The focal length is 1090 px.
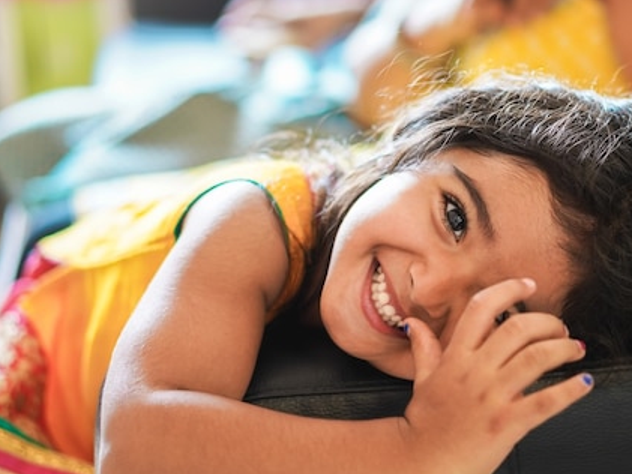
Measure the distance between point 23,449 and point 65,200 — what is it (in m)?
0.59

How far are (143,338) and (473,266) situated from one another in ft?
0.87

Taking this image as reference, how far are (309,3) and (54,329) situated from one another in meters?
1.35

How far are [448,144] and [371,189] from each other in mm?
76

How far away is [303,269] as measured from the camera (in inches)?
39.6

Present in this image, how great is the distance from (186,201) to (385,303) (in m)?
0.25

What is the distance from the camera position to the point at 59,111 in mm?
1854

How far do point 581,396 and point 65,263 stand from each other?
0.62m

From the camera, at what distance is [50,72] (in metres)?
3.15

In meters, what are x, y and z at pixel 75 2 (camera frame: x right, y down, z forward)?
(-0.69, -0.67, 3.10)

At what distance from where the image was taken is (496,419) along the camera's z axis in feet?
2.36

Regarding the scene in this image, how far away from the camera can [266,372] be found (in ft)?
2.68

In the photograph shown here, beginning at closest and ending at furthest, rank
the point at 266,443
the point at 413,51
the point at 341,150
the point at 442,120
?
1. the point at 266,443
2. the point at 442,120
3. the point at 341,150
4. the point at 413,51

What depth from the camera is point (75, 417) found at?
42.8 inches

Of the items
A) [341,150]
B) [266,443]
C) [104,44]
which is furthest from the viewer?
[104,44]

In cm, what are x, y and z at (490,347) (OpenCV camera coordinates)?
(12, 8, 74)

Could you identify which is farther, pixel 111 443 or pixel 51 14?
pixel 51 14

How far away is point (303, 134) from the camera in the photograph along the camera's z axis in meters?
1.59

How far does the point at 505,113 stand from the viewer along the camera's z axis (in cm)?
94

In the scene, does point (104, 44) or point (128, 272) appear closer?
point (128, 272)

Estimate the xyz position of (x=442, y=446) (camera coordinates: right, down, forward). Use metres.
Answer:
(0.08, 0.14, 0.72)

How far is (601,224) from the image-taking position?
886 millimetres

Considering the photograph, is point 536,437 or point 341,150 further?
point 341,150
